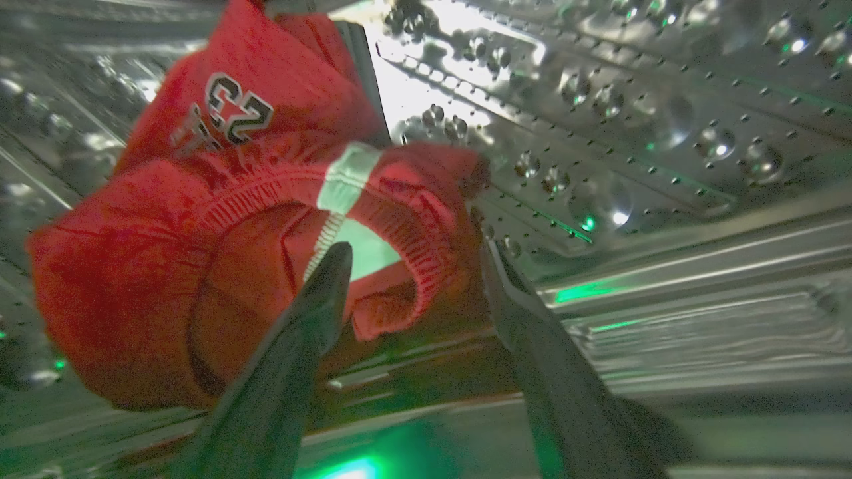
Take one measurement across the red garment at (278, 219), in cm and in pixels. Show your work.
Real size ≈ 20.9 cm
Edges: (111, 401), (375, 115)
Size in the image = √((375 - 111)² + (401 - 115)²) = 389 px
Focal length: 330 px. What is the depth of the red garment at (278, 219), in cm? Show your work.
Distance from the camera = focal length · real size / size in the image = 330 · 20.9 / 389 = 17.7 cm
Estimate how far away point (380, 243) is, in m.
0.147
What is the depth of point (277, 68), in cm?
19.6
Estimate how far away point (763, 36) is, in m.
0.134
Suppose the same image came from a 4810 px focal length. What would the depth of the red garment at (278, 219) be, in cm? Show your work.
Distance from the camera = focal length · real size / size in the image = 4810 · 20.9 / 389 = 258.4 cm
